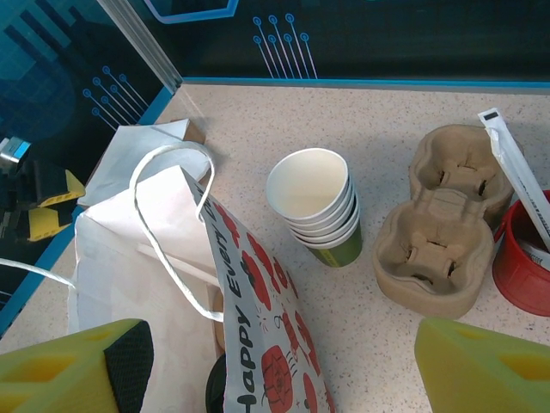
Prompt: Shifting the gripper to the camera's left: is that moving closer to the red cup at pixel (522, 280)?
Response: No.

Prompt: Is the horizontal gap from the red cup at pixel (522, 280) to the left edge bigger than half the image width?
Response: Yes.

